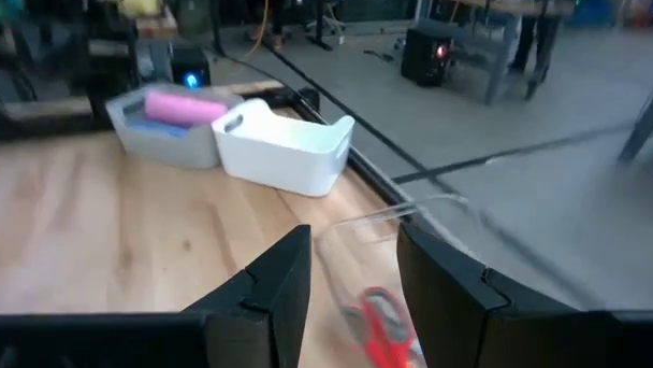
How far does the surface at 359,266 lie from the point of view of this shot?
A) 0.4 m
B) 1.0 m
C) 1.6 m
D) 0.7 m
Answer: A) 0.4 m
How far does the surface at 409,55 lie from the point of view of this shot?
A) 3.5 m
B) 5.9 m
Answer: A) 3.5 m
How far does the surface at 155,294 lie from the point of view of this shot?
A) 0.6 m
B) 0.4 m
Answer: B) 0.4 m
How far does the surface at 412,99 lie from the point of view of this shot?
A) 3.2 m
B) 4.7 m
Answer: A) 3.2 m
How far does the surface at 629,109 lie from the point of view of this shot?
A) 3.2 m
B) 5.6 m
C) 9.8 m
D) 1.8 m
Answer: A) 3.2 m
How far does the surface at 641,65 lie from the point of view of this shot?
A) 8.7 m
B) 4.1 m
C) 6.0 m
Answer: B) 4.1 m
